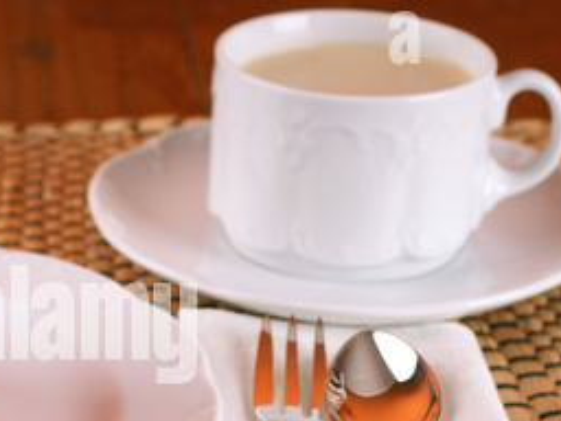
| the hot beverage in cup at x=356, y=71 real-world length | 3 inches |
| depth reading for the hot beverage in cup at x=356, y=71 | 27 inches |
